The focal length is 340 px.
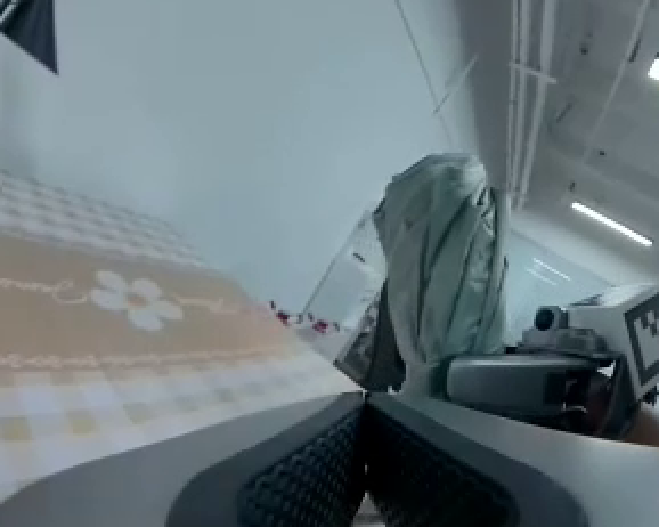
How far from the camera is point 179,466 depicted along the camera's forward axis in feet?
0.246

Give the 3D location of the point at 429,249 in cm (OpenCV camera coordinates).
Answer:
(6.2, -0.8, 20.7)

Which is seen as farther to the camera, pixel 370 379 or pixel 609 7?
pixel 609 7

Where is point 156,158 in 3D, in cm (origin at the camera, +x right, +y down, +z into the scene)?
(-57.7, -33.3, 105.4)

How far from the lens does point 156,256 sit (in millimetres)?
830

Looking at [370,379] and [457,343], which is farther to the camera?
[370,379]

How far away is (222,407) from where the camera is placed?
49.6cm

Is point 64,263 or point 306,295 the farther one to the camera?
point 306,295

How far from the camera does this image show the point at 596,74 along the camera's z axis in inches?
98.94

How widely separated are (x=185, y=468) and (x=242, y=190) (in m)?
1.431

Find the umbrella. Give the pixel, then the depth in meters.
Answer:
(441, 265), 0.205 meters

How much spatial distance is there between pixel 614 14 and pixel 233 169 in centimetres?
315.9

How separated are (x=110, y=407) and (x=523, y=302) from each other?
5.077m

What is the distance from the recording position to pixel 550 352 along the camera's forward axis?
0.728 feet

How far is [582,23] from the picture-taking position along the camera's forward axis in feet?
6.907

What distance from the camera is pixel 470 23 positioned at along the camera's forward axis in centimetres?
198.9

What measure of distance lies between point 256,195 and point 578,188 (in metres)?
4.789

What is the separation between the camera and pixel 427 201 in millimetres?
209
